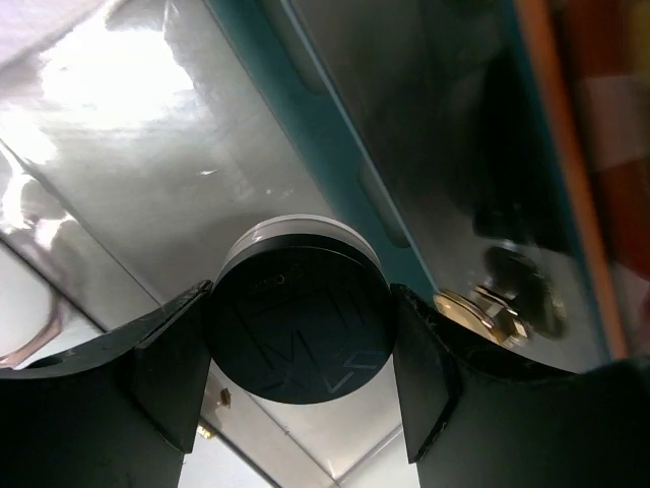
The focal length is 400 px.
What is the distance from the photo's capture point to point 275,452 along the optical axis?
0.270 metres

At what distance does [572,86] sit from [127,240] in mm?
195

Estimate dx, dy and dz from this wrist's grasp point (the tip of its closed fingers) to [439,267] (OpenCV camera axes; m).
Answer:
(0.053, -0.009, 0.008)

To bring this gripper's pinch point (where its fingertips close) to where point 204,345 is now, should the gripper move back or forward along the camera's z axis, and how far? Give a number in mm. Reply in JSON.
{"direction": "back", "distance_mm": 22}

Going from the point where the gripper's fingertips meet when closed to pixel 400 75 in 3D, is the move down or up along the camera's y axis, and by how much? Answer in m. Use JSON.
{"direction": "up", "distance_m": 0.062}

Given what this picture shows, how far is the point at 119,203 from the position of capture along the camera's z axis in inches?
7.67

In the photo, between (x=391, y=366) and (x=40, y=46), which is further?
(x=391, y=366)

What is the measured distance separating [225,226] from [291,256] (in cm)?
10.9

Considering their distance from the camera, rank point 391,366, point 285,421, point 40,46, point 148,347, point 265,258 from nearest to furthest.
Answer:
point 148,347, point 265,258, point 40,46, point 285,421, point 391,366

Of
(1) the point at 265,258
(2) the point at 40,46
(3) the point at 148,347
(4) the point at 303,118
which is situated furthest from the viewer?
(4) the point at 303,118

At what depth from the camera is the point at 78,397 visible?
2.43 inches

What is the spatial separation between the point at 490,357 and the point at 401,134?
0.229 ft

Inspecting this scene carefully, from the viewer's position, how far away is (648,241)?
0.073m

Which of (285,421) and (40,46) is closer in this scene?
(40,46)

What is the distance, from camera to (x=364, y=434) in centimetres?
29.8

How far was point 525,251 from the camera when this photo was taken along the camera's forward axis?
0.349 feet

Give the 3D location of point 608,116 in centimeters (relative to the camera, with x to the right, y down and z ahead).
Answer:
(4.7, -2.1, 6.3)

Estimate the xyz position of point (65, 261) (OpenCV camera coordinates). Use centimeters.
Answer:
(-12.2, 0.7, 19.2)

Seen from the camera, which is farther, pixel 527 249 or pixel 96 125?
pixel 96 125

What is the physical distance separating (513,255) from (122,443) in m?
0.106

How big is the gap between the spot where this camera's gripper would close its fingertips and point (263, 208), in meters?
0.087

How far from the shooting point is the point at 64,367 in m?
0.070

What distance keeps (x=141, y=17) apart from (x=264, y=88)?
63 millimetres

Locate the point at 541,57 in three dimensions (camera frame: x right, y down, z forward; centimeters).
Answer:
(3.7, -3.1, 6.5)

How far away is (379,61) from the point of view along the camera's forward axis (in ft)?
0.352

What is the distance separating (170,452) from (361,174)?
17.6 centimetres

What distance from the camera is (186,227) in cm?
21.0
